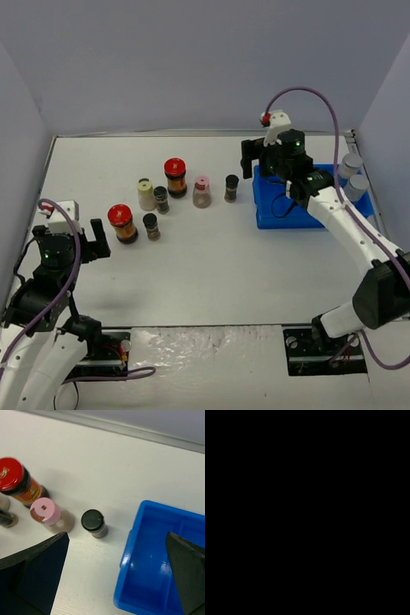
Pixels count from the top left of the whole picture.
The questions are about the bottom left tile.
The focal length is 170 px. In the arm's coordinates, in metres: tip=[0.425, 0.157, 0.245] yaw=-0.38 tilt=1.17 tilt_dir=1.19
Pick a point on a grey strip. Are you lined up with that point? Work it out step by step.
Grey strip: at (151, 435)
Where the gripper would land if it went straight down: (119, 554)
Gap right in the image: about 0.095 m
Gap up in the image: about 0.328 m
Image right, in the arm's axes = (cos(yaw), sin(yaw)) = (cos(-0.38), sin(-0.38)) = (0.929, -0.371)
Image up, in the arm's axes = (-sin(yaw), cos(yaw)) = (0.371, 0.929)
Move = gap right * image right + gap up * image up = 0.095 * (0.929, -0.371) + 0.328 * (0.371, 0.929) = (0.210, 0.269) m
Target = tip + move = (0.425, 0.157) + (0.210, 0.269) = (0.635, 0.426) m
Distance to move = sqrt(0.210^2 + 0.269^2) = 0.341 m
Lined up (within 0.02 m)? 0.341 >= 0.02, so no
